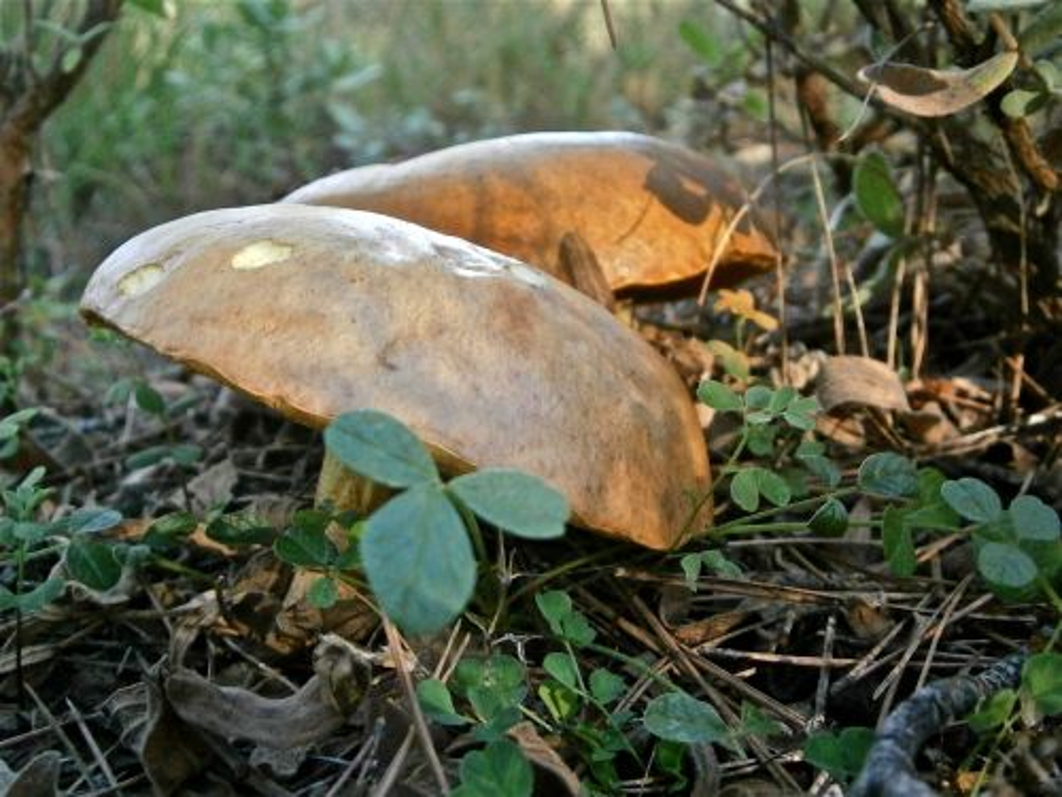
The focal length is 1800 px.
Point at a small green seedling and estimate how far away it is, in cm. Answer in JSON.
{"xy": [419, 523], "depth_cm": 27.5}
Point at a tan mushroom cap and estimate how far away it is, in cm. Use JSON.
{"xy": [421, 349], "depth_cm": 33.6}
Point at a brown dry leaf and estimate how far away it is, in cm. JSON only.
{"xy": [253, 713], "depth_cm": 33.7}
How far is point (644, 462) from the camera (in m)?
0.360
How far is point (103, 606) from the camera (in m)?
0.390
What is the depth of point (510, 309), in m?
0.354
